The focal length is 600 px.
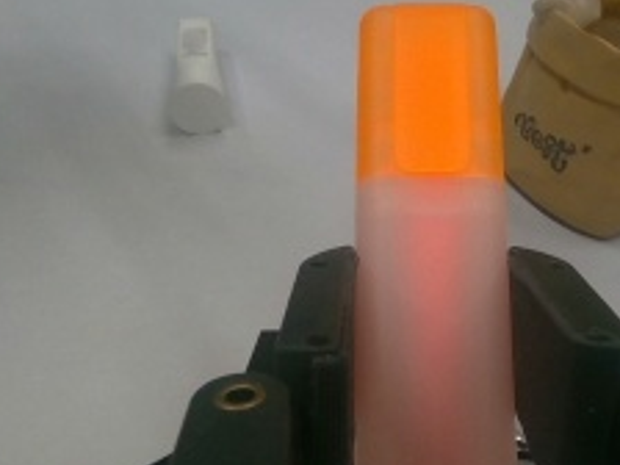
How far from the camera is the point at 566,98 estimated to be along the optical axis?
0.691 feet

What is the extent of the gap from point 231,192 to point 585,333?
0.206 m

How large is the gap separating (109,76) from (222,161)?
0.106 m

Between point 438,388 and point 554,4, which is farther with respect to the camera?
point 554,4

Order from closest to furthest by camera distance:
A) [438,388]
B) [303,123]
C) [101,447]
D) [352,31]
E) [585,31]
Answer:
[438,388] < [101,447] < [585,31] < [303,123] < [352,31]

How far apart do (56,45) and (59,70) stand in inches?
1.27

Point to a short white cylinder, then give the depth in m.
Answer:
(195, 76), 0.289 m

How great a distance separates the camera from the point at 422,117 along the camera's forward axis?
90 mm

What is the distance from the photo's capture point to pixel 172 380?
191 millimetres

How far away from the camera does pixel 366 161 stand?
0.295ft

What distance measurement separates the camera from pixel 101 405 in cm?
18.5

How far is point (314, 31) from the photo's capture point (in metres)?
0.383

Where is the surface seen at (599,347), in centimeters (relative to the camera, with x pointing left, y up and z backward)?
(-3.3, -1.3, -6.6)

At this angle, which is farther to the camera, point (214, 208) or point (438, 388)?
point (214, 208)

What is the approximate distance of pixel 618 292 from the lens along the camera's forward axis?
21.2cm

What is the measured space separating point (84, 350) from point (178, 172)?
0.098 m

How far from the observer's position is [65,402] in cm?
18.6

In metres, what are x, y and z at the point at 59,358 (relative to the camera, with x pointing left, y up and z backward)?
(0.080, -0.041, -0.199)
